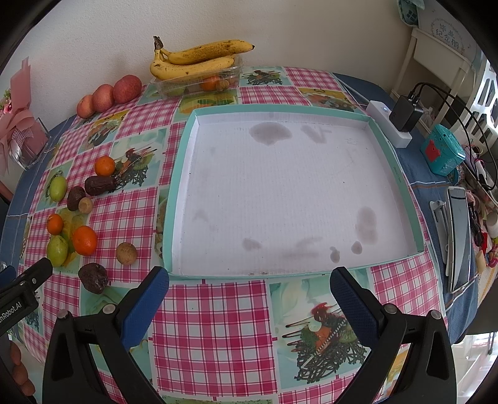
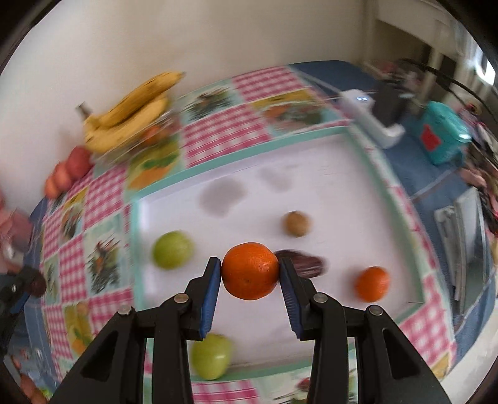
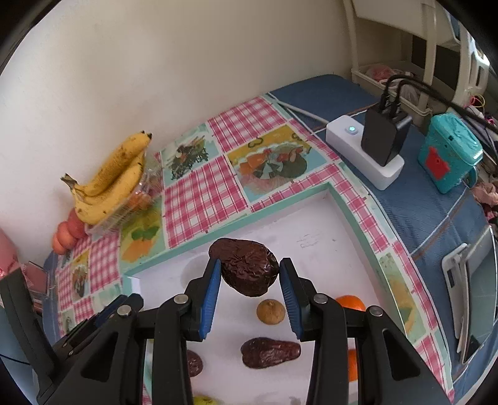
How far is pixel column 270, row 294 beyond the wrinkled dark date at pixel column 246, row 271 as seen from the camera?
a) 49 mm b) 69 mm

b) 69 mm

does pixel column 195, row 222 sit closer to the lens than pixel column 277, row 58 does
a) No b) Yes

b) Yes

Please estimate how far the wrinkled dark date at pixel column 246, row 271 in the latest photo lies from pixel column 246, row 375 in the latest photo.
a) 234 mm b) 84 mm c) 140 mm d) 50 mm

c) 140 mm

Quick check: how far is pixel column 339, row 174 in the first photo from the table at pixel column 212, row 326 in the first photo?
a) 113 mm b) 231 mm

b) 231 mm

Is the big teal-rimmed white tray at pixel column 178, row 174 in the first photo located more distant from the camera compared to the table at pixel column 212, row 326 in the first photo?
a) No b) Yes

b) Yes

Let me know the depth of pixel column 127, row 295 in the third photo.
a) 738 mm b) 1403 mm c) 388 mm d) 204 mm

d) 204 mm

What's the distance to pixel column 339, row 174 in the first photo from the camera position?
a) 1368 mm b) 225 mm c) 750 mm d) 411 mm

b) 225 mm

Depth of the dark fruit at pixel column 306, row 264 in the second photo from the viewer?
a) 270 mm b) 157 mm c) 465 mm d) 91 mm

b) 157 mm

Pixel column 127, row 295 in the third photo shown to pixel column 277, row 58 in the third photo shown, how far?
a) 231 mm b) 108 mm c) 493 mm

c) 493 mm

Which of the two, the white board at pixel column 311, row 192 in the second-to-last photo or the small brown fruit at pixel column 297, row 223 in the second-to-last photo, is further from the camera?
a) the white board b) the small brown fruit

a) the white board

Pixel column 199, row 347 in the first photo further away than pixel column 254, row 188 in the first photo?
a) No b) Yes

a) No

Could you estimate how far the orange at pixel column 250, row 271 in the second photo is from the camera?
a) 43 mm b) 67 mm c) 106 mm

c) 106 mm

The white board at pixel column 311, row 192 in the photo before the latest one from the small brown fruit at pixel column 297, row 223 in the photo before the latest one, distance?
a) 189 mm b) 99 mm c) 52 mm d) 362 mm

c) 52 mm

